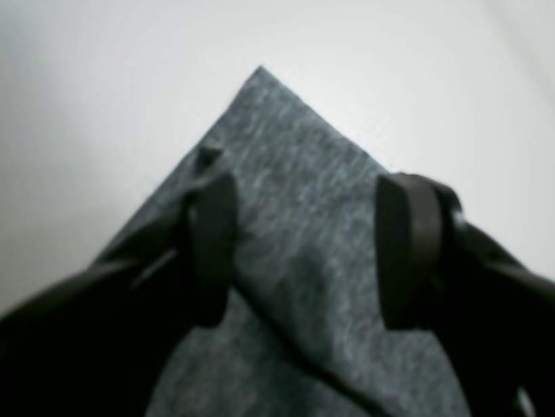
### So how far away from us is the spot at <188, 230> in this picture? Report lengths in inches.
That's 3.3 in.

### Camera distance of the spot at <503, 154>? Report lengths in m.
Roughly 0.183 m.

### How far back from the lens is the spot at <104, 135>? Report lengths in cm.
The spot at <104, 135> sits about 14.2 cm away.

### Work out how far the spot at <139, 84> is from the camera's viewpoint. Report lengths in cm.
The camera is 15.0 cm from the spot at <139, 84>.

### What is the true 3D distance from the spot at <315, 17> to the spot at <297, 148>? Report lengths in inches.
~2.7 in

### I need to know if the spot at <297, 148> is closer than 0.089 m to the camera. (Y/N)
N

